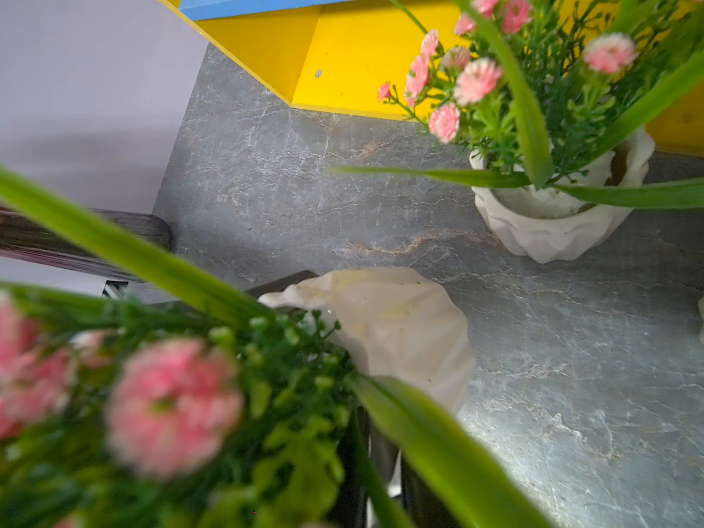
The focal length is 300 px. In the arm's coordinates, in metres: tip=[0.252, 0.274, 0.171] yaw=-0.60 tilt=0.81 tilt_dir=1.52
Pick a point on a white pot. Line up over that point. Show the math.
White pot: pixel (547, 239)
Where the gripper would land: (479, 364)
Error right in the picture ≈ 0.053 m
Error up in the picture ≈ 0.074 m
Picture right, in the arm's axes = (cos(yaw), sin(yaw)) = (cos(-0.60), sin(-0.60)) = (0.825, -0.565)
Picture up, in the arm's axes = (-sin(yaw), cos(yaw)) = (0.565, 0.825)
Move = error right × picture right + error up × picture up = 0.053 × (0.825, -0.565) + 0.074 × (0.565, 0.825) = (0.086, 0.031) m
Goal = tip + move = (0.252, 0.274) + (0.086, 0.031) = (0.338, 0.305) m
Distance to move = √(0.086² + 0.031²) = 0.091 m
Already lined up (within 0.02 m)? 0.091 ≥ 0.02, so no
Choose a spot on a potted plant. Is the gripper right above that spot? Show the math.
Potted plant: pixel (547, 96)
Where the gripper would land: (479, 364)
Error right in the picture ≈ 0.054 m
Error up in the picture ≈ 0.093 m
Picture right, in the arm's axes = (cos(yaw), sin(yaw)) = (cos(-0.60), sin(-0.60)) = (0.825, -0.565)
Picture up, in the arm's axes = (-sin(yaw), cos(yaw)) = (0.565, 0.825)
Move = error right × picture right + error up × picture up = 0.054 × (0.825, -0.565) + 0.093 × (0.565, 0.825) = (0.097, 0.046) m
Goal = tip + move = (0.252, 0.274) + (0.097, 0.046) = (0.349, 0.320) m
Distance to move = √(0.097² + 0.046²) = 0.107 m
Lined up (within 0.02 m)? 0.107 ≥ 0.02, so no
